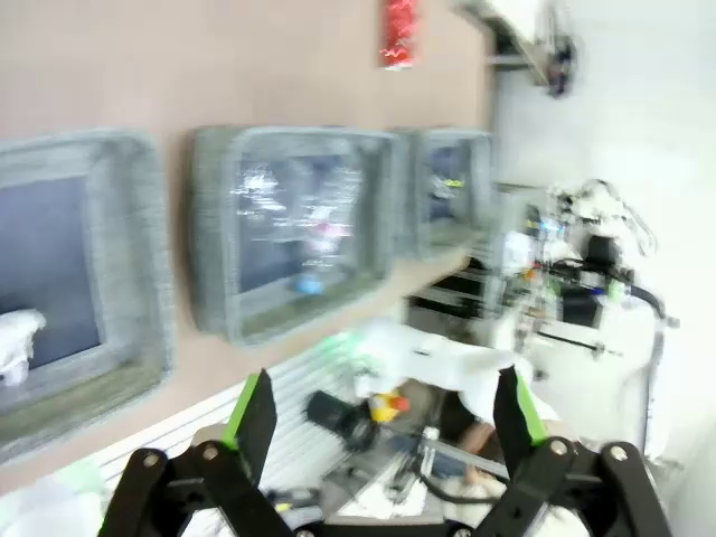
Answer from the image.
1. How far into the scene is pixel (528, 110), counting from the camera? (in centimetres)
312.1 centimetres.
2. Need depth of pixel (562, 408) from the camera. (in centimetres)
343.0 centimetres.
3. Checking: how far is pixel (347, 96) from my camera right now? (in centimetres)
53.8 centimetres.
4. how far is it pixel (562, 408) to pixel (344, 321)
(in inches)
141.5 inches.
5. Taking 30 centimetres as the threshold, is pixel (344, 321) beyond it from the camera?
Yep.
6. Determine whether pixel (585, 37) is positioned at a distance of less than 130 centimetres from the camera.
Nope.
